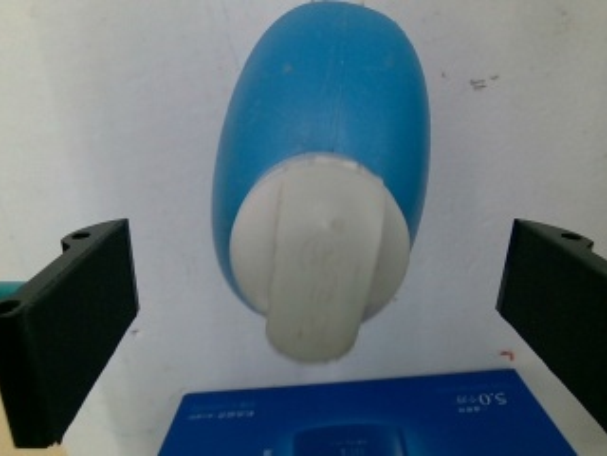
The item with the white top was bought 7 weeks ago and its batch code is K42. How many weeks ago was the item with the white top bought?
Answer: It was bought 7 weeks ago.
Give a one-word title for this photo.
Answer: Bottle
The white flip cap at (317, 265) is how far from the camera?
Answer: 2.6 inches
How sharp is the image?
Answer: Slightly soft and grainy
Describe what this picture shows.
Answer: A blue bottle with a white pump-style top sits on a white surface between two black gripper fingers, with part of a dark blue box or package near the bottom edge.
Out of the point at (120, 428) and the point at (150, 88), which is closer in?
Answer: the point at (150, 88)
